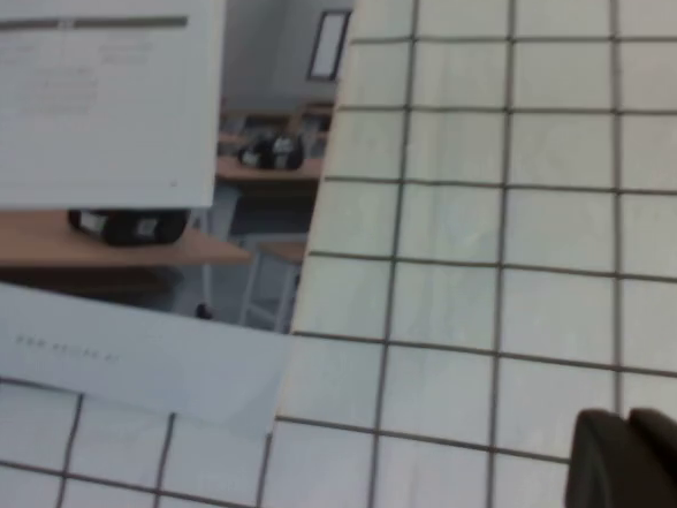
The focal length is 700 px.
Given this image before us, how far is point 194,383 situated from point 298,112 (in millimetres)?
145

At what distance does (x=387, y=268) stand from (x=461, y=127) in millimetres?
79

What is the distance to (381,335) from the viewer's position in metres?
0.314

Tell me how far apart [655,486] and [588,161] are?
10.03 inches

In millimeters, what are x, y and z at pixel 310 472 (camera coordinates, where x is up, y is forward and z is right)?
(-95, 301, -12)

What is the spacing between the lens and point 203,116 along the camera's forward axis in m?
0.367

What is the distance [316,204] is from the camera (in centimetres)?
34.0

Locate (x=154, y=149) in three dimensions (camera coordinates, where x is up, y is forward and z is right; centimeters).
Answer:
(5.4, 36.2, -9.4)

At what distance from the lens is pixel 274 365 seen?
1.043 ft

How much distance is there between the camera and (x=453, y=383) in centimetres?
30.1

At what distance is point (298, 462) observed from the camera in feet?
0.996

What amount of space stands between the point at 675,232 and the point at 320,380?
0.167m

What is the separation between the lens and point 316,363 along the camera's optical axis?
0.316 metres

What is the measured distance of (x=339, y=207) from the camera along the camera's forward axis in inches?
13.37

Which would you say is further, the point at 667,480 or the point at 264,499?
the point at 264,499

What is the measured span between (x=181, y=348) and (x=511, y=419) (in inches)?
6.04

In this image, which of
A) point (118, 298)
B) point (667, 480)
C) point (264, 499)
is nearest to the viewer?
point (667, 480)

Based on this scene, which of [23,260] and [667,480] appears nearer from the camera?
[667,480]

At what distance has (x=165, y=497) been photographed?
1.023 ft

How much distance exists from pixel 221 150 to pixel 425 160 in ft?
0.341

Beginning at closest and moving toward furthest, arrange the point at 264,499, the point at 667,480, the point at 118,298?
1. the point at 667,480
2. the point at 264,499
3. the point at 118,298

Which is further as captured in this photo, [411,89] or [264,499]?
[411,89]

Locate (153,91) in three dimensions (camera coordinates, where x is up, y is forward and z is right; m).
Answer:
(0.085, 0.373, -0.097)
